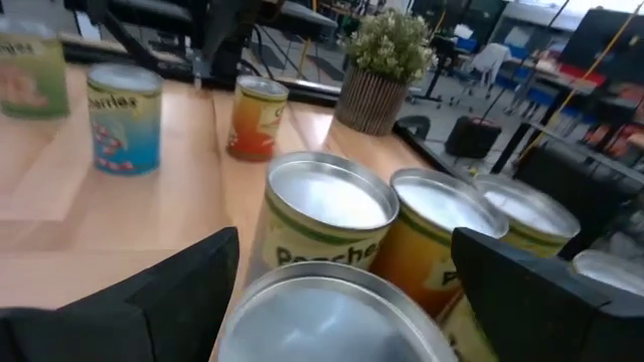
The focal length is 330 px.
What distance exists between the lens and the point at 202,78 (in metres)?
0.620

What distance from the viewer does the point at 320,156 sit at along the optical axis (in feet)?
0.617

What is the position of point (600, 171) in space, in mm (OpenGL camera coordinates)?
(1835, 78, -2119)

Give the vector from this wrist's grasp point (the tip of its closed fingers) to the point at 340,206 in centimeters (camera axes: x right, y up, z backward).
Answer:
(-0.1, 0.7, -4.6)

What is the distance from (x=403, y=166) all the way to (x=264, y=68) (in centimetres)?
39.7

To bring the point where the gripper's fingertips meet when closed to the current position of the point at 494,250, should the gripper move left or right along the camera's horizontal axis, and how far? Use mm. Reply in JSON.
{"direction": "right", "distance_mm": 35}

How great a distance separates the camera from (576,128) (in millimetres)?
3912

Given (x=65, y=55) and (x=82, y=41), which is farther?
(x=82, y=41)

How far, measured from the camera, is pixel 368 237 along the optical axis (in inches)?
5.68

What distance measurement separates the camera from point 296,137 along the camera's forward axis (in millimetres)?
558

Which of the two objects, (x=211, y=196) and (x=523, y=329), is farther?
(x=211, y=196)

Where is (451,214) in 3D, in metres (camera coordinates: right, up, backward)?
(0.071, -0.017, -0.176)

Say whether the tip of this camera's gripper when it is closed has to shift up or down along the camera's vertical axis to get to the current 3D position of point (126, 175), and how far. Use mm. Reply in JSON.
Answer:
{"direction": "up", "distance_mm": 27}

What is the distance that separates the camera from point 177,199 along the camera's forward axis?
33.8 centimetres

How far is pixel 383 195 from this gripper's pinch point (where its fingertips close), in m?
0.072

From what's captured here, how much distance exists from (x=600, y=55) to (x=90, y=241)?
125.23 inches

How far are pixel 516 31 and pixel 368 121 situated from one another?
198.88 inches

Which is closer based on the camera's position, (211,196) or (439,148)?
(211,196)

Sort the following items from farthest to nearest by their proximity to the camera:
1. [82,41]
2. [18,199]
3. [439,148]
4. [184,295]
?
[439,148] > [82,41] > [18,199] > [184,295]

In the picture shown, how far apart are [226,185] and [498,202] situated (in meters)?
0.286

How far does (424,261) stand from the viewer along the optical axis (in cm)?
16.4

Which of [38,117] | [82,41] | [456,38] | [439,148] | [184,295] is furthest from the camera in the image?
[456,38]

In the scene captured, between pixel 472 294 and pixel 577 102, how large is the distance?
3.149 m

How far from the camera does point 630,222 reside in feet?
7.289

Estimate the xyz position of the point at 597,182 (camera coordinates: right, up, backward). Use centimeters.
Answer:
(168.3, 0.5, -196.5)

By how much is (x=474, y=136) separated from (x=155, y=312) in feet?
11.857

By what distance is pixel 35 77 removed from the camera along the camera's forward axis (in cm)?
36.6
